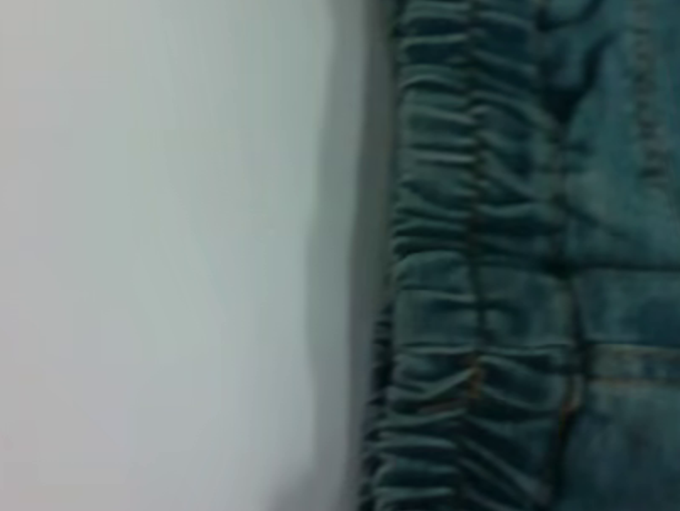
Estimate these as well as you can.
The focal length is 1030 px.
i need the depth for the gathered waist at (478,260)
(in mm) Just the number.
239
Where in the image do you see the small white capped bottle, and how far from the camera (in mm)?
not visible
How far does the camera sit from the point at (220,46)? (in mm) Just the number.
232
